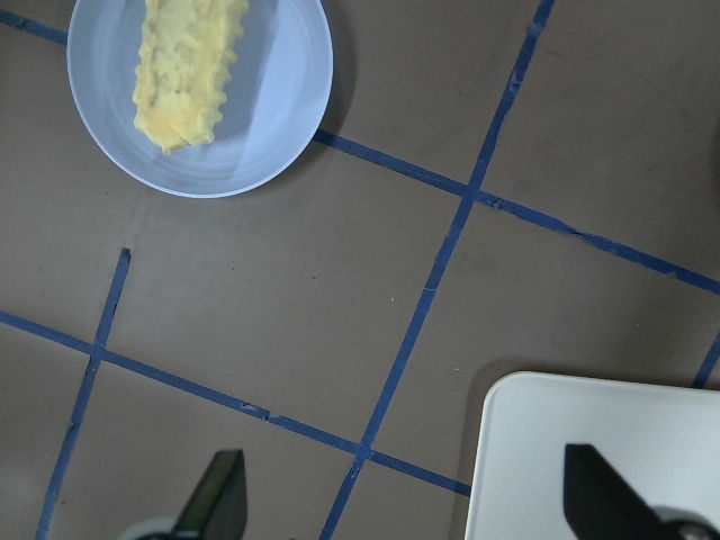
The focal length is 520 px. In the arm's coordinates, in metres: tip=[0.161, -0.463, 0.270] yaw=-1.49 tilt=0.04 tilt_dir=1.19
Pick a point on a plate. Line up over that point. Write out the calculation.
Plate: pixel (278, 89)
Where the gripper would land: (390, 309)
Offset right in the picture ≈ -0.083 m
Offset up in the picture ≈ 0.176 m
Picture right, in the arm's axes = (cos(yaw), sin(yaw)) = (cos(-1.49), sin(-1.49)) = (0.081, -0.997)
Picture up, in the arm's axes = (-sin(yaw), cos(yaw)) = (0.997, 0.081)
Move = offset right × picture right + offset up × picture up = -0.083 × (0.081, -0.997) + 0.176 × (0.997, 0.081) = (0.169, 0.097) m
New position = tip + move = (0.161, -0.463) + (0.169, 0.097) = (0.330, -0.366) m
Distance to move = √(0.169² + 0.097²) = 0.195 m
Already lined up (within 0.02 m)? 0.195 ≥ 0.02, so no
